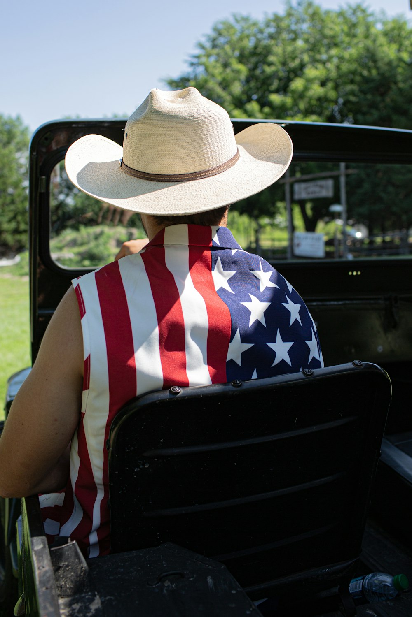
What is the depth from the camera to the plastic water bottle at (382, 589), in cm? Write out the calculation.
Opposite edges: (349, 591), (408, 581)
Actual size across the line of sight ~ 19.7 cm
Size in pixels = sqrt((408 - 349)**2 + (591 - 581)**2) = 60 px
Focal length ~ 510 px
Depth = focal length * actual size / size in pixels = 510 * 19.7 / 60 = 167.4 cm
